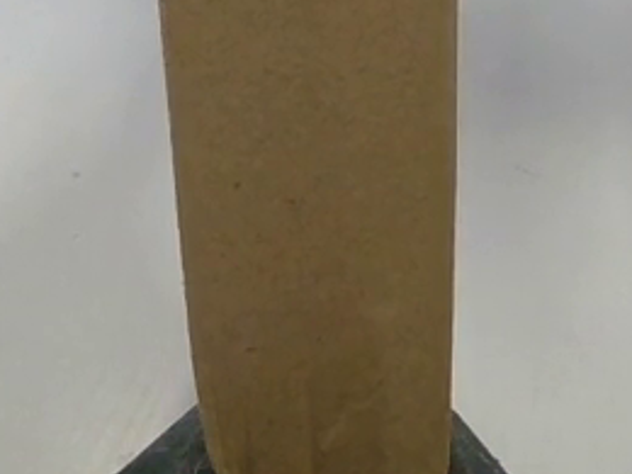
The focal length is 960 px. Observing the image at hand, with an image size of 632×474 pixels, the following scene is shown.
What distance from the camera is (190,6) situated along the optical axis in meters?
0.098

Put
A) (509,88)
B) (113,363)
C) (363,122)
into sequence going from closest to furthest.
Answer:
(363,122) < (113,363) < (509,88)

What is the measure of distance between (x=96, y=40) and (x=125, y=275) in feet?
0.428

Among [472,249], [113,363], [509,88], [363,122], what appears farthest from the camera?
[509,88]

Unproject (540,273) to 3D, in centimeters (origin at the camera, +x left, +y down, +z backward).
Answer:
(-9.2, 1.5, -38.4)

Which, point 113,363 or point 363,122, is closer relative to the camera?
point 363,122

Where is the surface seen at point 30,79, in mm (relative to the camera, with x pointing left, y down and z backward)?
(112, -62, -387)

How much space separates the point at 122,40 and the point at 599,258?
0.223 metres

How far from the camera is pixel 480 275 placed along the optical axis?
374 mm

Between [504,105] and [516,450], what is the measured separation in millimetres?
194

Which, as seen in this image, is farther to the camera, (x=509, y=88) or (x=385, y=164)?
(x=509, y=88)

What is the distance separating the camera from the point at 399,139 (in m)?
0.101

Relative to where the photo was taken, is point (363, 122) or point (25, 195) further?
point (25, 195)

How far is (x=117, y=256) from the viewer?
336mm

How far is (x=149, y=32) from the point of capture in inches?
16.77

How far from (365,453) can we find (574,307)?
284 millimetres

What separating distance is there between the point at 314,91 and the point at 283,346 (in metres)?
0.028

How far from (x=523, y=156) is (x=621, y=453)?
0.506 ft

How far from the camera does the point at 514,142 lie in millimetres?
439

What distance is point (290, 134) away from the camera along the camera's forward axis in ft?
0.330

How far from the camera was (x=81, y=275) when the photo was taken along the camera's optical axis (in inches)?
12.88

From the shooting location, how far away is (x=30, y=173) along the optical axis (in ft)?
1.156

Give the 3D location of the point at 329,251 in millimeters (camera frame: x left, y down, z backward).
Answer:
(-2, 2, -103)
